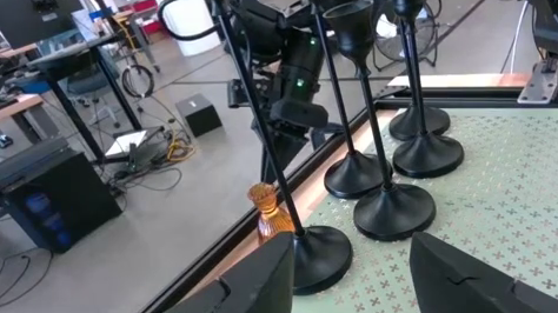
Query: Give the depth of the spot at pixel 260,153 relative to the camera. (in cm)
Result: 288.3
Query: What's the distance to the spot at pixel 443,84 from the camera position (cm)?
Result: 80.4
Query: From this vantage point, how far off is the spot at pixel 549,192 (cm)?
Result: 26.9
Query: Depth to the spot at pixel 71,221, please. (in cm)
Result: 260.4
Query: How far off is the spot at pixel 71,221 from the spot at pixel 549,192 (cm)?
Result: 283.4
